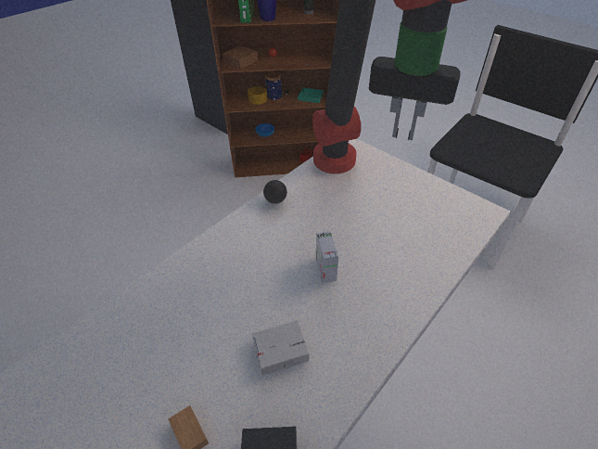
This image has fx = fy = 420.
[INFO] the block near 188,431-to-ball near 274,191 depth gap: 337 mm
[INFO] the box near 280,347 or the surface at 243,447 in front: the surface at 243,447
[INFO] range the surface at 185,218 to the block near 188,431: 1550 mm
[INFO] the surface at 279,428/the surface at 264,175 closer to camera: the surface at 279,428
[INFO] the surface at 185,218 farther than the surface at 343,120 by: 1104 mm
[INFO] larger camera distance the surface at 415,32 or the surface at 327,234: the surface at 327,234
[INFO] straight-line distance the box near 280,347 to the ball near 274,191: 383 mm
